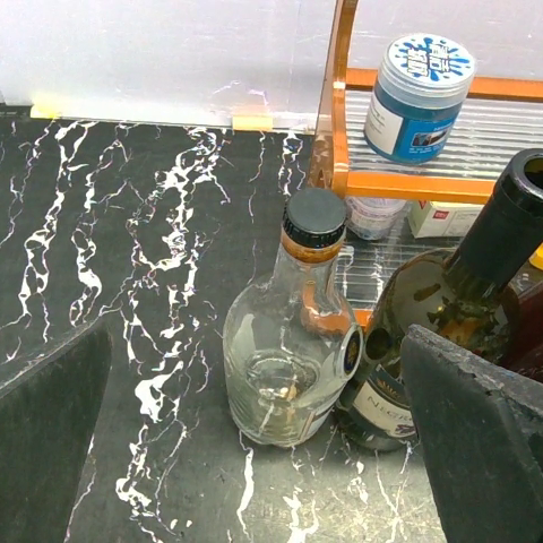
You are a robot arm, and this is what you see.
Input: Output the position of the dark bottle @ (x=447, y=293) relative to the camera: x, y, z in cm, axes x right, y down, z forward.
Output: (9.4, 0.9, 24.4)
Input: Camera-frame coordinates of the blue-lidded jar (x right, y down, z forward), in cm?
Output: (11.2, -13.8, 32.7)
